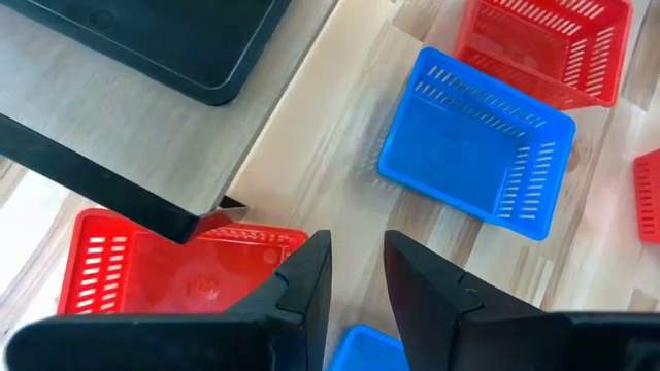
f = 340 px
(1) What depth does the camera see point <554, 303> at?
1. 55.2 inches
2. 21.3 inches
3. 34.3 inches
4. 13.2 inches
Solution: 4
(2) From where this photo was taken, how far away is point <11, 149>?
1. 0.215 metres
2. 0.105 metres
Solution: 2
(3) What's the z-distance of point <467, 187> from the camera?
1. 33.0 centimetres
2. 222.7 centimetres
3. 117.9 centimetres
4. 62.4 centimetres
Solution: 1
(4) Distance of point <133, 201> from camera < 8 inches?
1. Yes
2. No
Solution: 1
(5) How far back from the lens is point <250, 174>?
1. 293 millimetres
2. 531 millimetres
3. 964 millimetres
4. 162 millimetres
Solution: 1
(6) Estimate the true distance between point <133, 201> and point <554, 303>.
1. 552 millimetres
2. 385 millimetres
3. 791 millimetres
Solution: 2
